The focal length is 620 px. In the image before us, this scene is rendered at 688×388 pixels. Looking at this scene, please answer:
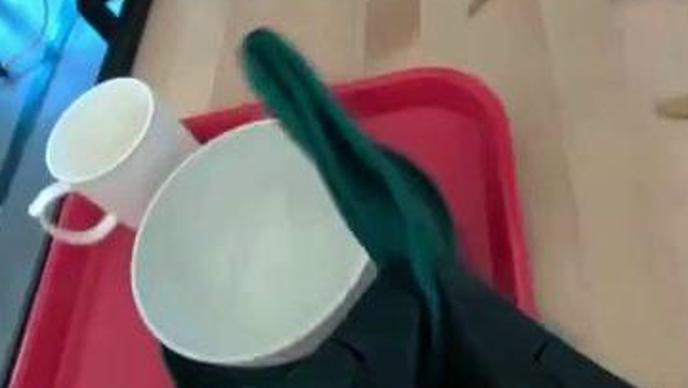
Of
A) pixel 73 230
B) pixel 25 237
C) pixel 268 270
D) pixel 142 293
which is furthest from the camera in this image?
pixel 25 237

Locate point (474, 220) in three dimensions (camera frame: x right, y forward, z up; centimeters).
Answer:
(8.3, 38.9, -1.7)

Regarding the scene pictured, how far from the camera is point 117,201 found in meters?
0.43

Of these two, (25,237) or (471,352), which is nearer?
(471,352)

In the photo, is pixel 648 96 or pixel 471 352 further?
pixel 648 96

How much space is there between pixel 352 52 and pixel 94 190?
233 millimetres

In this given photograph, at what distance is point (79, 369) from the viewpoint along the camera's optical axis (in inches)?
17.45

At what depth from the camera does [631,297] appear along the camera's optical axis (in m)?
0.34

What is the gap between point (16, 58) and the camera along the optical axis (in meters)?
2.43

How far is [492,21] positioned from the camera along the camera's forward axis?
18.83 inches

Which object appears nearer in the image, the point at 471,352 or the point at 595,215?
the point at 471,352

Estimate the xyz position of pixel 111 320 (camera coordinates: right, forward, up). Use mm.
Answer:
(-170, 456, -93)

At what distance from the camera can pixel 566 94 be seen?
419mm

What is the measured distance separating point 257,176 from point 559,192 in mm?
192

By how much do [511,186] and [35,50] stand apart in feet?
8.17

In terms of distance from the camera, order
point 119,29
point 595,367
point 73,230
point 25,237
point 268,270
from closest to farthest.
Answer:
point 595,367 → point 268,270 → point 73,230 → point 119,29 → point 25,237

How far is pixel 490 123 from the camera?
40.0 centimetres

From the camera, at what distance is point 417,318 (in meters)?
0.08

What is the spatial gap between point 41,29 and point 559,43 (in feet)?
8.24

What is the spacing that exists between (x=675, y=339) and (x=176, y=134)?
0.34 metres

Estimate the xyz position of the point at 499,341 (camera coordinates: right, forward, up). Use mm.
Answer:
(19, 73, -17)

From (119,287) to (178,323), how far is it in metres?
0.14

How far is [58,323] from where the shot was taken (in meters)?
0.46
